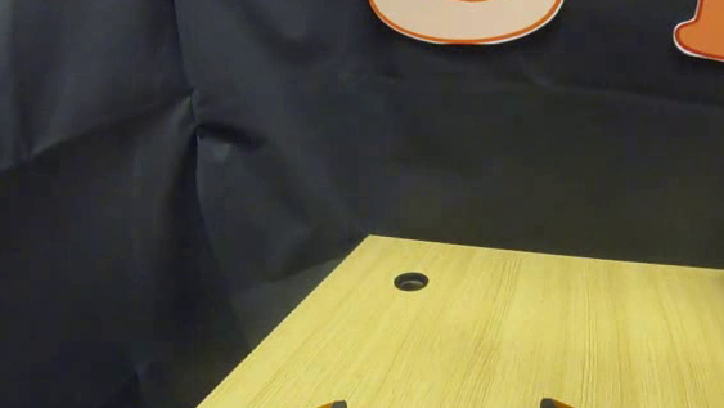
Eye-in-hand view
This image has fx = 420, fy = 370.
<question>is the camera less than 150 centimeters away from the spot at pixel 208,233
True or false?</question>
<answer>True.</answer>
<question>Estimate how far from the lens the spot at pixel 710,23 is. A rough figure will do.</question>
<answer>31 centimeters.</answer>
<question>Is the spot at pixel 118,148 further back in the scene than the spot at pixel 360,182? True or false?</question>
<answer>False.</answer>
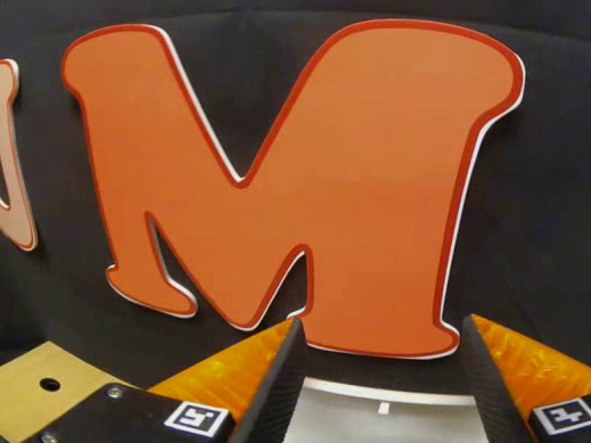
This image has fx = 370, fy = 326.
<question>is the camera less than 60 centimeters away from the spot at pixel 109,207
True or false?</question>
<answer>True.</answer>
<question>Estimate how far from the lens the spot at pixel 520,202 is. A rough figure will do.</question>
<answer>20 centimeters.</answer>
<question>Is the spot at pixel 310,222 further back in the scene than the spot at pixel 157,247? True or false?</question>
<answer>False.</answer>
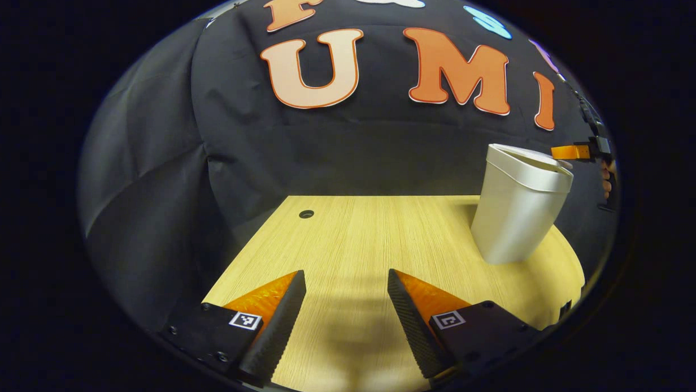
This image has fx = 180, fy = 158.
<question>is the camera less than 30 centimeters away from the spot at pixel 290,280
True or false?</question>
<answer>True.</answer>
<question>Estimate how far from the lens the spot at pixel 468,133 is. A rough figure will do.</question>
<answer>43 centimeters.</answer>
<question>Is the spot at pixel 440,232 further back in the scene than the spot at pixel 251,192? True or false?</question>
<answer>False.</answer>
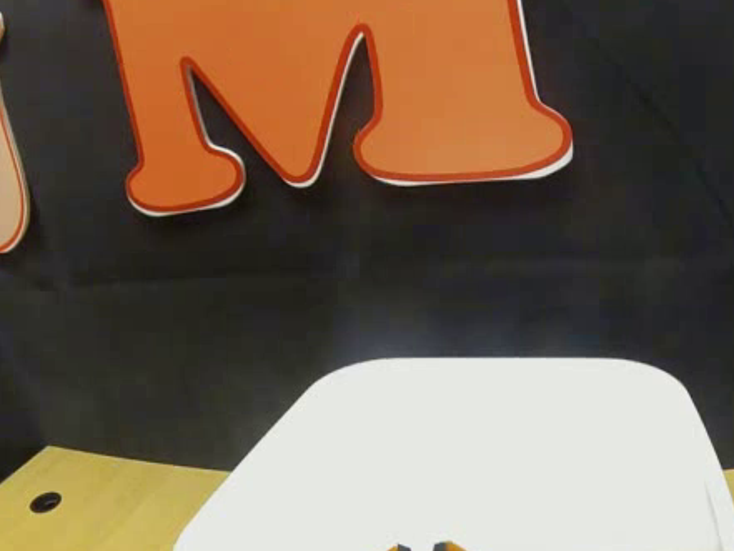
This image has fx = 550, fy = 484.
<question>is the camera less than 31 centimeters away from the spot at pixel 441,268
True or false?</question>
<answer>False.</answer>
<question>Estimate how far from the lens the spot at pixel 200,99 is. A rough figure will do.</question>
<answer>36 centimeters.</answer>
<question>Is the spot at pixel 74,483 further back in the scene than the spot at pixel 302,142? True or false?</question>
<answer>True.</answer>
